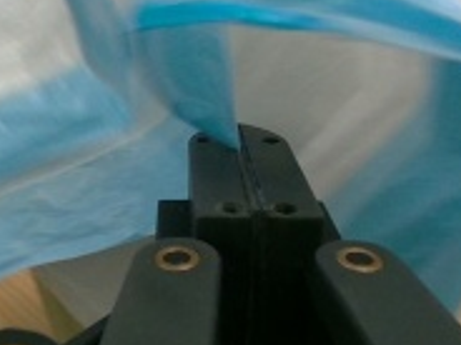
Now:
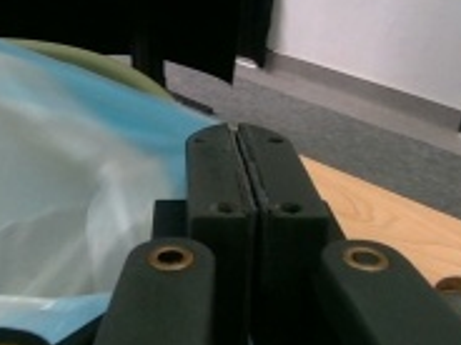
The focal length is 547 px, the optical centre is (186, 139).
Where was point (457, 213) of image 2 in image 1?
out of view
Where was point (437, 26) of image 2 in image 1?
out of view
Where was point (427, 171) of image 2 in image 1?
out of view
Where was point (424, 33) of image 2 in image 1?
out of view
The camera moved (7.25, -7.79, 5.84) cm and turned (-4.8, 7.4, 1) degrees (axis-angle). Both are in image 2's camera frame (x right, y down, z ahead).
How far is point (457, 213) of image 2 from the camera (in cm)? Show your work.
Same point in image 1: out of view, so can't triangulate
Depth by eye ≈ 138.6 cm
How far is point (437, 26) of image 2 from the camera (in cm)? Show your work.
Same point in image 1: out of view, so can't triangulate
Depth by eye ≈ 163.1 cm
